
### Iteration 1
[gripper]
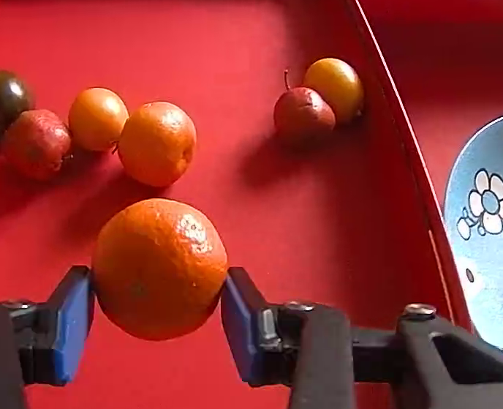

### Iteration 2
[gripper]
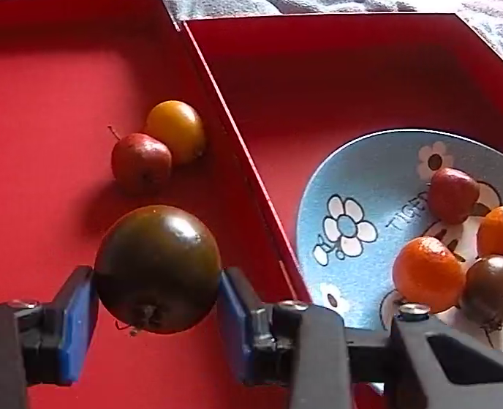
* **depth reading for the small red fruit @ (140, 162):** 26.9 cm
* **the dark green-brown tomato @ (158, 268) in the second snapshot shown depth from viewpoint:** 13.6 cm
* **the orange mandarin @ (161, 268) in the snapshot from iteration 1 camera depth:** 14.3 cm
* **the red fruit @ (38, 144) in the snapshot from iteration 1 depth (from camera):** 24.1 cm
